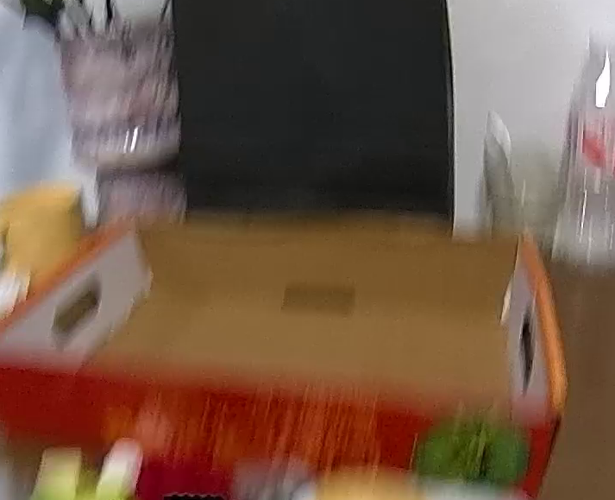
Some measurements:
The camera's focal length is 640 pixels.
Q1. For this image, determine the depth of the point at (551, 227). (in cm) Leave out the unit.
A1. 59.7

Q2. For this image, determine the depth of the point at (97, 256). (in cm) Leave out the unit.
A2. 48.3

Q3. For this image, determine the depth of the point at (566, 444). (in cm) Leave out the unit.
A3. 35.6

Q4. For this image, determine the depth of the point at (281, 45). (in cm) Leave out the unit.
A4. 55.6

Q5. For this image, determine the depth of the point at (551, 201). (in cm) Leave out the unit.
A5. 60.4

